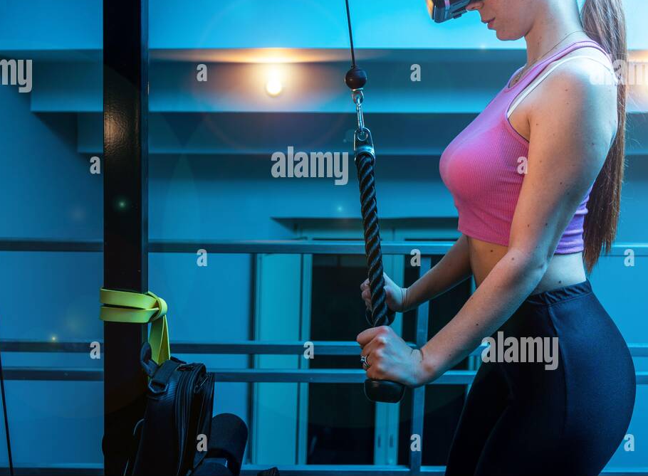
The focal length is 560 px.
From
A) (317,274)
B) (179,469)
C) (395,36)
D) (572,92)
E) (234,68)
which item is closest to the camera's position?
(572,92)

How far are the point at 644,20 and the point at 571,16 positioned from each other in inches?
70.5

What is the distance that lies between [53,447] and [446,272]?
321 centimetres

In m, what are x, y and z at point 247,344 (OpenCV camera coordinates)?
(-0.25, 0.34, 1.84)

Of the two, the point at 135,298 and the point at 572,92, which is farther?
the point at 135,298

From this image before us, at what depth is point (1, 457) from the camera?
3105 millimetres

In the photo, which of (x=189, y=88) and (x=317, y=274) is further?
(x=317, y=274)

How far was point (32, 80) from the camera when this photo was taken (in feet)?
8.67

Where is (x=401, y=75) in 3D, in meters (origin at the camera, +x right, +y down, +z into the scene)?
(0.37, -0.78, 2.66)

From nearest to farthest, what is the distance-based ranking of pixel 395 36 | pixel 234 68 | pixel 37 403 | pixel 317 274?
1. pixel 395 36
2. pixel 234 68
3. pixel 37 403
4. pixel 317 274

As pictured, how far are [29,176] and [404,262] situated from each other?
2.42 meters

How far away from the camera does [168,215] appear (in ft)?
11.3

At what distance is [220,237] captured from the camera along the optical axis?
11.3 feet

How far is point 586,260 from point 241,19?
173 centimetres

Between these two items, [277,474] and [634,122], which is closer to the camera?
[277,474]

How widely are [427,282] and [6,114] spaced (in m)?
2.45

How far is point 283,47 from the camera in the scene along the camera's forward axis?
2.24 meters

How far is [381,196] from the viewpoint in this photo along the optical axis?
11.4 feet

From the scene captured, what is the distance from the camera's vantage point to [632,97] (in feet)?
8.46

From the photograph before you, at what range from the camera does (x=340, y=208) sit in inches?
137

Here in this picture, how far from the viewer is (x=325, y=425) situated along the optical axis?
190 inches

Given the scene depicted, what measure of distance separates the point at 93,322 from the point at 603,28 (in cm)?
323

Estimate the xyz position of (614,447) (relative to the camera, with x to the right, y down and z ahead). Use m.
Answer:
(0.41, 0.30, 0.84)
